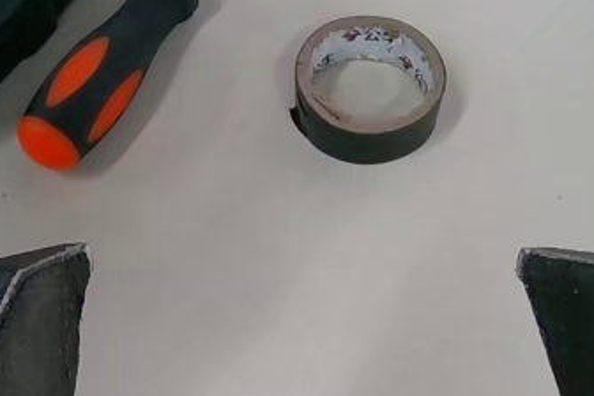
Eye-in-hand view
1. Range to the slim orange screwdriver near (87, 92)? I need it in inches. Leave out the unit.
9.8
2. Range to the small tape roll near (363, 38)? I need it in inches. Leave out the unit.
10.9
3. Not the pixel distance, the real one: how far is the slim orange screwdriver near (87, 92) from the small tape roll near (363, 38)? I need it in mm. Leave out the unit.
110
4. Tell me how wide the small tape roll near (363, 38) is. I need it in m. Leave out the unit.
0.054
